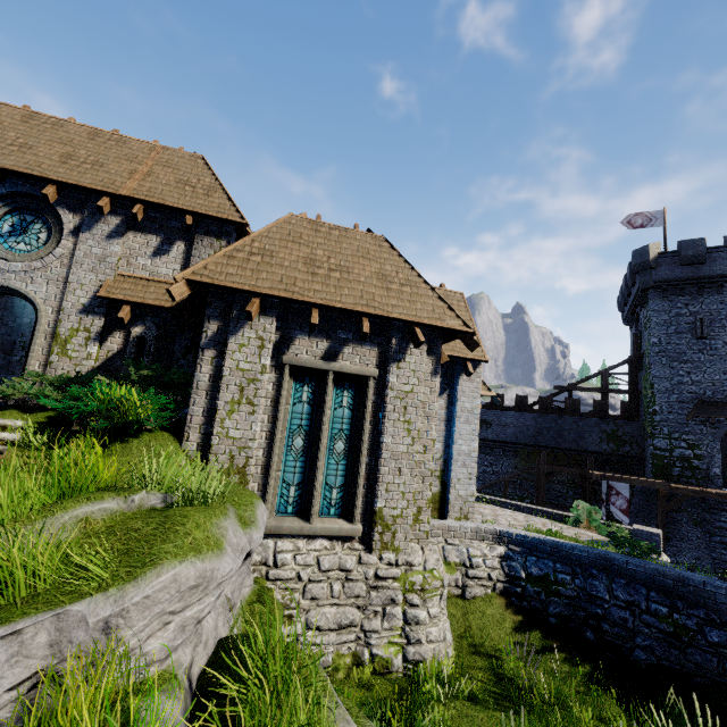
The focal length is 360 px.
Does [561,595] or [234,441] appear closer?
[234,441]

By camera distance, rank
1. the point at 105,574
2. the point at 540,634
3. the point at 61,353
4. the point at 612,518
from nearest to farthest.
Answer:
1. the point at 105,574
2. the point at 540,634
3. the point at 61,353
4. the point at 612,518

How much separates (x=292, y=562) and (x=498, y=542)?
20.6 ft

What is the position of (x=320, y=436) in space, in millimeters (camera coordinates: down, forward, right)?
(1716, 8516, -998)

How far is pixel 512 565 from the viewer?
10016 millimetres

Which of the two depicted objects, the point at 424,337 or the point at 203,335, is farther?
the point at 424,337

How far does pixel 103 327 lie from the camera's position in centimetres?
1024

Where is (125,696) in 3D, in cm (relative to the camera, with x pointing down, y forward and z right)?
(247, 270, -176)

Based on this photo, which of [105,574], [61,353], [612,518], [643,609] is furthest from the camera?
[612,518]

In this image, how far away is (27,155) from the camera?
10.3 m

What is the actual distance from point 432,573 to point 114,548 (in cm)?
723

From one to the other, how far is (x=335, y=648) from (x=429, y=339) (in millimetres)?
7351

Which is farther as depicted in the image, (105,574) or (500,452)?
(500,452)

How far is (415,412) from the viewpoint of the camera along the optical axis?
9.09 m

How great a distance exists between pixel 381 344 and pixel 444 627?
22.3 ft

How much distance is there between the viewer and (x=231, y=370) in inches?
316

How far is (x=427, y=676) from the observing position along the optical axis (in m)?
7.66

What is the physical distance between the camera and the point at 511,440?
31.2m

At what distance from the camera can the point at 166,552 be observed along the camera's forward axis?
3.54 meters

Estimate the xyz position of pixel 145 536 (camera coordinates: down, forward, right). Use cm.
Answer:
(181, 380, -227)

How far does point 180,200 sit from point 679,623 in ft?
54.9

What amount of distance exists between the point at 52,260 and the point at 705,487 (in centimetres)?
3520

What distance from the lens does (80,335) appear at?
9945 mm
